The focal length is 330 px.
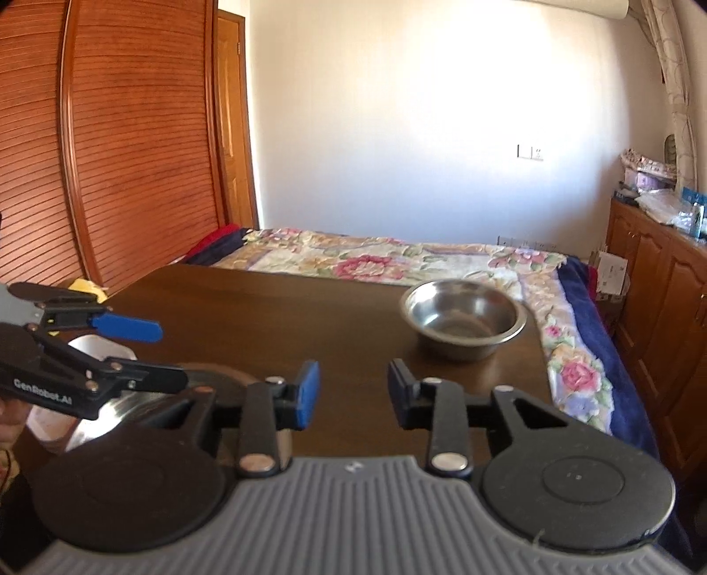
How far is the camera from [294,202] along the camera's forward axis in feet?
7.151

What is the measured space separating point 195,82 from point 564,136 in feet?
6.180

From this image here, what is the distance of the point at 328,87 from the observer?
5.724ft

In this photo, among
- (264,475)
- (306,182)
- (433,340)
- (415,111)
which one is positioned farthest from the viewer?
(306,182)

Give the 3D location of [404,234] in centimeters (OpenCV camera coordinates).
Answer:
(29.0, -35.7, 201.8)

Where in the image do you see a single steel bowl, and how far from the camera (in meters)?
(463,318), 0.331 meters

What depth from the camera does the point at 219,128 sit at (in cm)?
114.0

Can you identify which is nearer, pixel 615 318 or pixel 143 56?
pixel 143 56

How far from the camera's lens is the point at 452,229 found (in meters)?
1.898

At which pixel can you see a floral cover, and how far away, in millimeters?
(397, 261), 1168 millimeters

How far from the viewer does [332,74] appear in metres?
1.694

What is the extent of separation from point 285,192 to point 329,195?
35.0 centimetres

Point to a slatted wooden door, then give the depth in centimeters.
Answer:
(111,155), 73.1 centimeters

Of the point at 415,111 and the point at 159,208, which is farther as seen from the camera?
the point at 415,111

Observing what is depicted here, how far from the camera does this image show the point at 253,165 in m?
2.144

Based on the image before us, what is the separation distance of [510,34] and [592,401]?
189.2 cm

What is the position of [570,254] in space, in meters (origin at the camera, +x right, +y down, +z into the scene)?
(1.308, -0.224, 1.674)

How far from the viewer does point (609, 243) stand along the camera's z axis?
1.473 m

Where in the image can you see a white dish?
[101,350]

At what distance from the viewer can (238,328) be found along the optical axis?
0.342 meters

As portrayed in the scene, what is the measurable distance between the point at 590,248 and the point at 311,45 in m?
2.192
